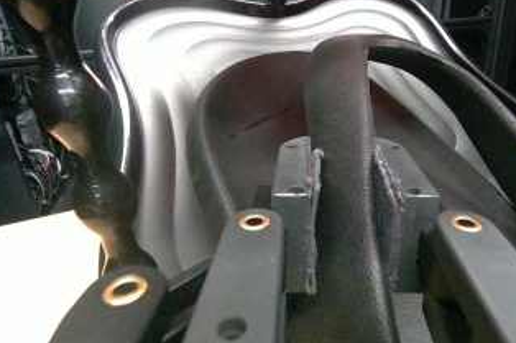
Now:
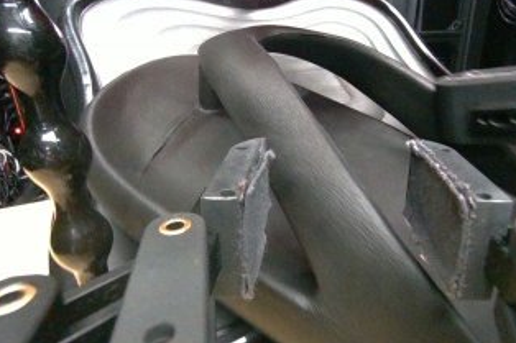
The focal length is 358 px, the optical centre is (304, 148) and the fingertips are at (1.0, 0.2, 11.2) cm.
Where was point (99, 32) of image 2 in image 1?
[133, 50]
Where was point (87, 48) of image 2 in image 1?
[122, 68]
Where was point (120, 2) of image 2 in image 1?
[152, 19]
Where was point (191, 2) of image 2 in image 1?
[219, 15]
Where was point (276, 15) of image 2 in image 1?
[304, 23]
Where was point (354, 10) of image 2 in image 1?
[382, 12]
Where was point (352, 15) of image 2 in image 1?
[380, 18]
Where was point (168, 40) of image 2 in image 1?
[198, 55]
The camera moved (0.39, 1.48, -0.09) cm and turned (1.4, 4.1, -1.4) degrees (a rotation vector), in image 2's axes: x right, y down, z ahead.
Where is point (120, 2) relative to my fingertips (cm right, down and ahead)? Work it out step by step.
Same point in image 1: (152, 19)
Lens distortion: small
With the camera's turn undone = (152, 19) rotated by (-1.4, -4.1, 1.4) degrees = (125, 21)
Shift in y = 21 - 2 = 19 px
Pixels from centre = 21 - 148 = -127 px
Depth = (focal length * move down - pixels from centre * move ahead) / shift = (358 * 1.48 - (-127) * (-0.09)) / 19 = (529.84 - 11.43) / 19 = 518.41 / 19 = 27.3 cm
Right of the camera = (x - centre x) * depth / focal length = (120 - 304) * 27.3 / 358 = -14.0 cm
Down from the camera = (y - centre y) * depth / focal length = (2 - 148) * 27.3 / 358 = -11.1 cm
Offset = (right, down, depth) - fingertips = (-14.0, -11.1, 27.3) - (1.0, 0.2, 11.2) = (-15.0, -11.3, 16.1) cm
Between the fingers? no
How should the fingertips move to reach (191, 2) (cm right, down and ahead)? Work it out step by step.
Same point in image 1: (219, 15)
Lens distortion: small
With the camera's turn undone = (219, 15) rotated by (-1.4, -4.1, 1.4) degrees = (196, 20)
Shift in y = 20 - 2 = 18 px
Pixels from centre = 20 - 148 = -128 px
Depth = (focal length * move down - pixels from centre * move ahead) / shift = (358 * 1.48 - (-128) * (-0.09)) / 18 = (529.84 - 11.52) / 18 = 518.32 / 18 = 28.8 cm
Right of the camera = (x - centre x) * depth / focal length = (191 - 304) * 28.8 / 358 = -9.1 cm
Down from the camera = (y - centre y) * depth / focal length = (2 - 148) * 28.8 / 358 = -11.7 cm
Offset = (right, down, depth) - fingertips = (-9.1, -11.7, 28.8) - (1.0, 0.2, 11.2) = (-10.1, -11.9, 17.6) cm
Between the fingers? no
